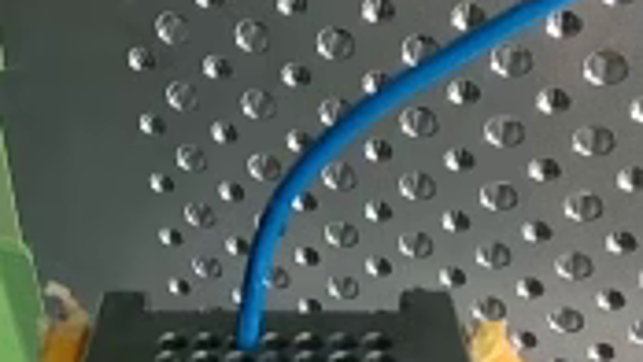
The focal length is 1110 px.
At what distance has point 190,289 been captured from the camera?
33.1cm

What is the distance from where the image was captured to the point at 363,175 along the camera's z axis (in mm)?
286

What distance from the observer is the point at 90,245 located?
32.9cm

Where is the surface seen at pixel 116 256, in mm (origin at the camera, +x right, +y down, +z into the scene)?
(-61, 23, 329)

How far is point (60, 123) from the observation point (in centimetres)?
30.0

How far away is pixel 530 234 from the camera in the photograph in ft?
0.946

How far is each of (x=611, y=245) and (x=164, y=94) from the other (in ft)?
0.391

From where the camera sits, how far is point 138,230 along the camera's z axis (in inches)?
12.58

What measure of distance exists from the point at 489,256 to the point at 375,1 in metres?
0.079

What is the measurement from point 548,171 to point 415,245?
4.4cm

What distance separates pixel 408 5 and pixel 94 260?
135mm

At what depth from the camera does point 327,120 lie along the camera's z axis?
27.8 cm

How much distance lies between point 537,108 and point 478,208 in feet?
0.114

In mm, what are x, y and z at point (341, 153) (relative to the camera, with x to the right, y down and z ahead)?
(5, -7, 284)

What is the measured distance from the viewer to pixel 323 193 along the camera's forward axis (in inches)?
11.56

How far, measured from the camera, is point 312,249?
0.307 metres

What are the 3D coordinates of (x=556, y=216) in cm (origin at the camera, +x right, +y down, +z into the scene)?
(5.8, 0.9, 28.0)

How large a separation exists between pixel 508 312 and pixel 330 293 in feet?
0.163
